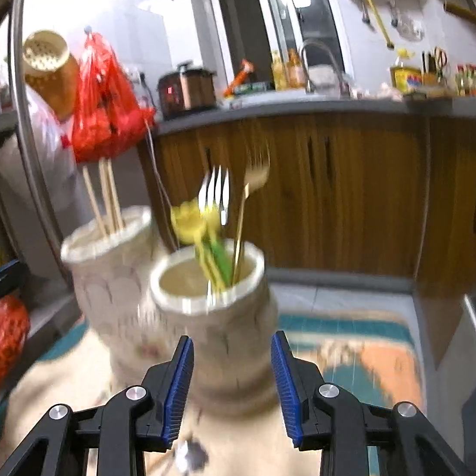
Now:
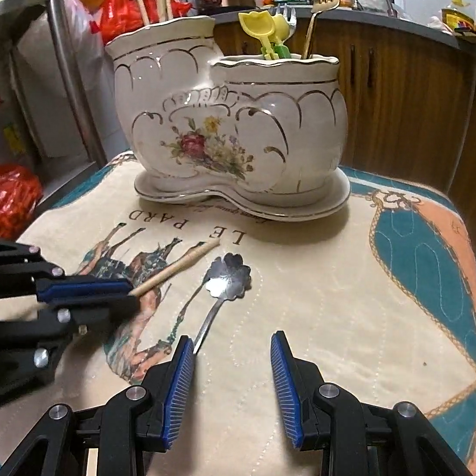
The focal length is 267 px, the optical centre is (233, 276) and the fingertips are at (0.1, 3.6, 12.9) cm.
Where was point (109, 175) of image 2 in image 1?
[88, 334]
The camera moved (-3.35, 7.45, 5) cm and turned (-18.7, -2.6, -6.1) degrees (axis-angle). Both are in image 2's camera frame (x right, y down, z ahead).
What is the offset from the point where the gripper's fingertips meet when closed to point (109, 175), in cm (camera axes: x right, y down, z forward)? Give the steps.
Match in image 1: (88, 334)
Lens distortion: too large to triangulate
Depth by eye ≈ 28.2 cm
Right of the camera ≈ -15.1 cm
Down from the camera ≈ -12.2 cm
From the fingertips = (right, down, depth) − fingertips = (-15.1, -12.2, 28.2) − (0.1, 3.6, 12.9) = (-15.2, -15.8, 15.3) cm
Between the fingers? no
